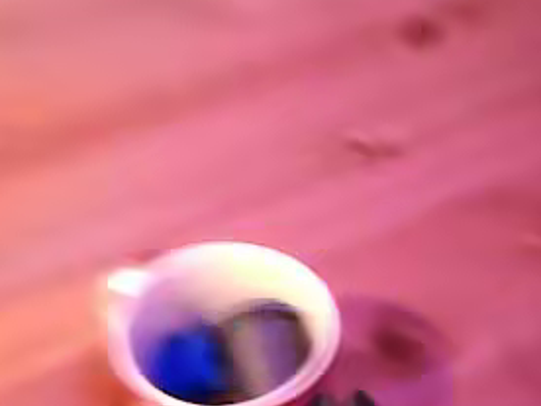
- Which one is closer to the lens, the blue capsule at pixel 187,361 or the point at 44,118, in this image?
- The blue capsule at pixel 187,361
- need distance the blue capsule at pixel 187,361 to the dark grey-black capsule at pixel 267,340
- About 33 millimeters
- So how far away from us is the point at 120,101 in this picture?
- About 574 millimeters
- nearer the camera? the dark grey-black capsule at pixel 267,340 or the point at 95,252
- The dark grey-black capsule at pixel 267,340
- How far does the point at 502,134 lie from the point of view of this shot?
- About 539 millimeters
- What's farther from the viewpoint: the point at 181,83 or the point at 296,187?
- The point at 181,83
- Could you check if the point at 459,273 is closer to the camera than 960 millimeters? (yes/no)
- Yes
